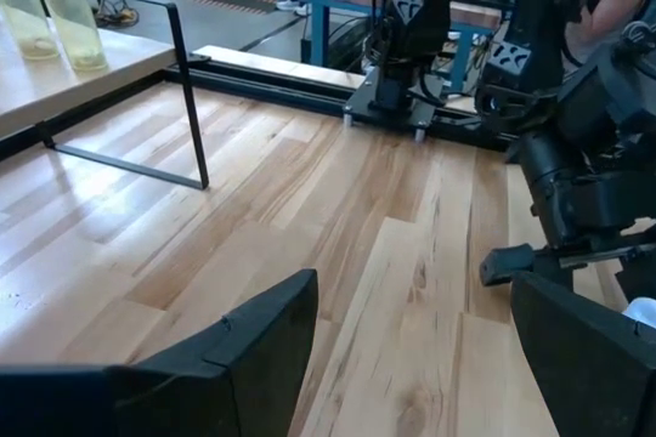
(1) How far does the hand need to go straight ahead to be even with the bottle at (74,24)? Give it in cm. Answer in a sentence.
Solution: The approach depth from the fingertips to the bottle at (74,24) is about 19.4 cm.
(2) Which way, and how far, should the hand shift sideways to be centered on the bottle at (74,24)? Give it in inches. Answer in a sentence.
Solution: Relative to the jaws, the side-to-side position of the bottle at (74,24) is 8.7 in to the left.
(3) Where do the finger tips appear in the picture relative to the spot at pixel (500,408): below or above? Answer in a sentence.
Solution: The finger tips appear above the spot at pixel (500,408) in the picture.
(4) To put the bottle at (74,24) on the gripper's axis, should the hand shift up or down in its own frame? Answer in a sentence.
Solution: For pointing at the bottle at (74,24), the required vertical shift in the gripper's frame is up.
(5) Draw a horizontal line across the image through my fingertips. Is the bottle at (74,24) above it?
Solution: Yes.
